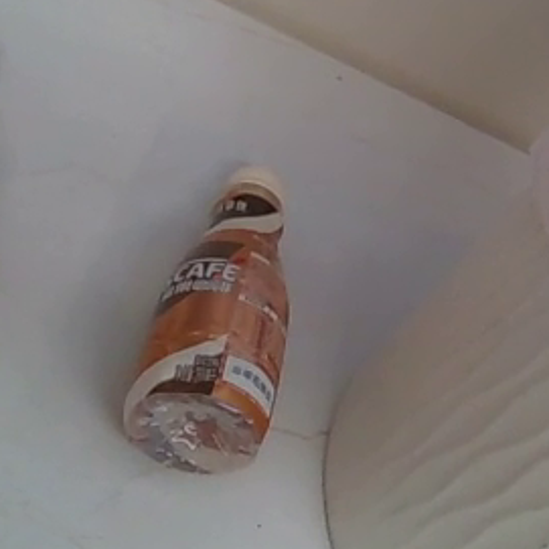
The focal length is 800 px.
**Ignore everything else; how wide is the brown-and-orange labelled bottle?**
In reality, the brown-and-orange labelled bottle is 2.2 inches wide.

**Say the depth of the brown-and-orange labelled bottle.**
The distance between the lens and the brown-and-orange labelled bottle is 11.8 inches.

